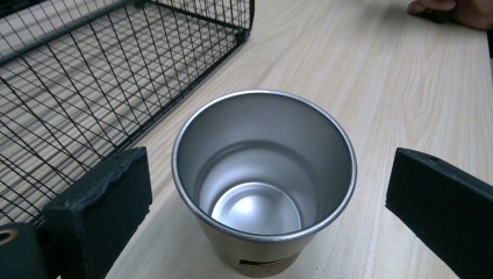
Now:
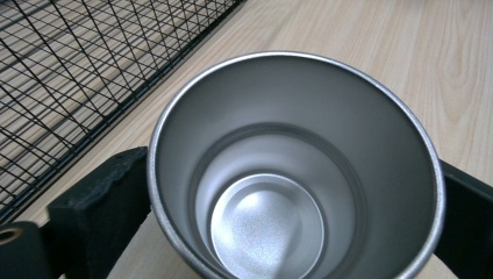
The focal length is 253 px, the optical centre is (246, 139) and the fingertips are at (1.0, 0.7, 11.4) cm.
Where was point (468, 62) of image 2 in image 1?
[428, 95]
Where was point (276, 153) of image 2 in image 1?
[261, 164]
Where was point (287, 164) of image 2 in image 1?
[269, 173]
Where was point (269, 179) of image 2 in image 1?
[256, 187]
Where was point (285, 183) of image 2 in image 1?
[269, 189]
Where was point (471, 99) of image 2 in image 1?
[429, 125]
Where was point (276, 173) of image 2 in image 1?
[261, 182]
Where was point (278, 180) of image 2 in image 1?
[263, 187]
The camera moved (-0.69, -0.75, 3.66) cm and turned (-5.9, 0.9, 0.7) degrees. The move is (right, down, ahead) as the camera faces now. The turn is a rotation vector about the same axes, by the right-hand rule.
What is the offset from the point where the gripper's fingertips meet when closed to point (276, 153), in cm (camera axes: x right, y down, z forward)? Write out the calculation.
In image 1: (261, 164)
Lens distortion: small
With the camera's turn undone = (261, 164) rotated by (5.9, -0.9, -0.7) degrees = (257, 138)
Shift in x = 257 - 276 = -19 px
Pixels from centre = 257 - 246 = 11 px
Depth = (focal length * move right - pixels from centre * move ahead) / shift = (253 * (-0.69) - 11 * 3.66) / (-19) = (-174.57 - 40.26) / (-19) = -214.83 / (-19) = 11.3 cm
Right of the camera = (x - centre x) * depth / focal length = (276 - 246) * 11.3 / 253 = 1.3 cm
Down from the camera = (y - centre y) * depth / focal length = (153 - 139) * 11.3 / 253 = 0.6 cm
From the fingertips = (right, down, depth) - fingertips = (1.3, 0.6, 11.3) - (1.0, 0.7, 11.4) = (0.3, -0.1, -0.1) cm
Would the fingertips close on that exact spot? yes
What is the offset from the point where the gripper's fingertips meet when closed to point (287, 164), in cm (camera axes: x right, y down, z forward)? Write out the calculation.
In image 1: (269, 173)
Lens distortion: small
With the camera's turn undone = (269, 173) rotated by (5.9, -0.9, -0.7) degrees = (265, 146)
Shift in x = 265 - 287 = -22 px
Pixels from centre = 265 - 246 = 19 px
Depth = (focal length * move right - pixels from centre * move ahead) / shift = (253 * (-0.69) - 19 * 3.66) / (-22) = (-174.57 - 69.54) / (-22) = -244.11 / (-22) = 11.1 cm
Right of the camera = (x - centre x) * depth / focal length = (287 - 246) * 11.1 / 253 = 1.8 cm
Down from the camera = (y - centre y) * depth / focal length = (164 - 139) * 11.1 / 253 = 1.1 cm
From the fingertips = (right, down, depth) - fingertips = (1.8, 1.1, 11.1) - (1.0, 0.7, 11.4) = (0.8, 0.4, -0.3) cm
Would the fingertips close on that exact spot? yes
